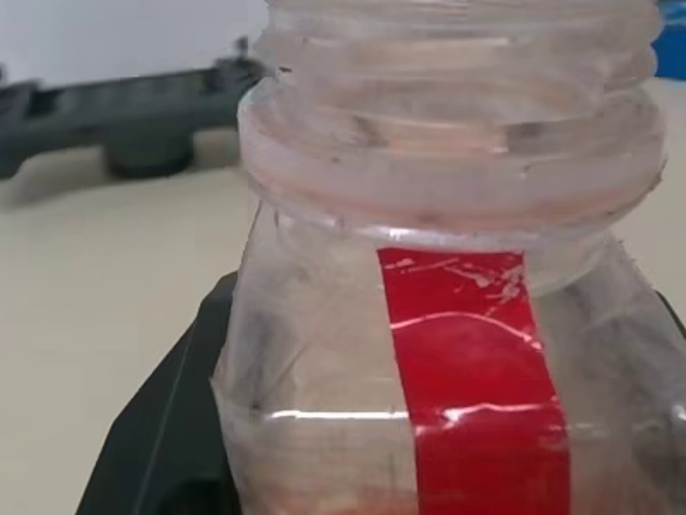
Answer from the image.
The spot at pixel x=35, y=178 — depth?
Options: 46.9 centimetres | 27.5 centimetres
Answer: 46.9 centimetres
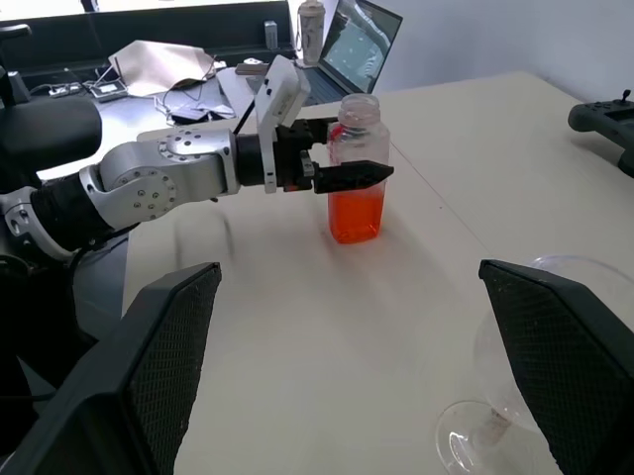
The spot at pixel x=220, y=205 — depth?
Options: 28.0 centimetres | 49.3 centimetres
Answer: 49.3 centimetres
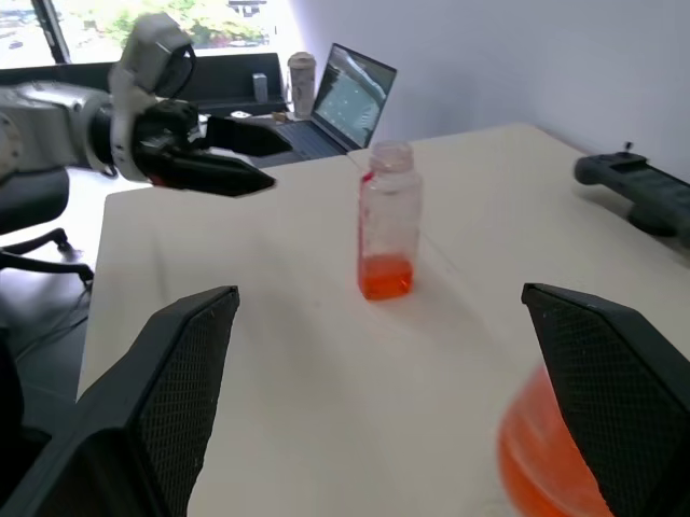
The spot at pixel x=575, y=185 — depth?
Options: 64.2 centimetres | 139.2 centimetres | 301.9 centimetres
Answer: 64.2 centimetres
